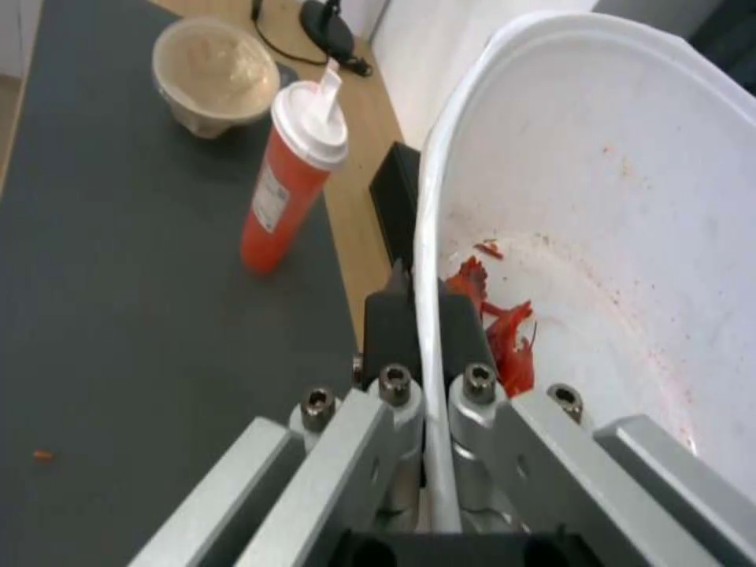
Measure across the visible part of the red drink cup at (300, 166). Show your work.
Actual size ≈ 7.8 cm
Endpoints: (263, 158), (330, 173)
Apparent size = √((330 − 263)² + (173 − 158)²) = 69 px
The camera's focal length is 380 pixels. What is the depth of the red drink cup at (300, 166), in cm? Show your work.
Distance = focal length × actual size / apparent size = 380 × 7.8 / 69 = 43.0 cm
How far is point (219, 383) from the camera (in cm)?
42.8
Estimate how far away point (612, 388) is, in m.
0.202
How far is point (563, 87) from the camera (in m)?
0.170
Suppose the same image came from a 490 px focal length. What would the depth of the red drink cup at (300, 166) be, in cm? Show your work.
Distance = focal length × actual size / apparent size = 490 × 7.8 / 69 = 55.4 cm
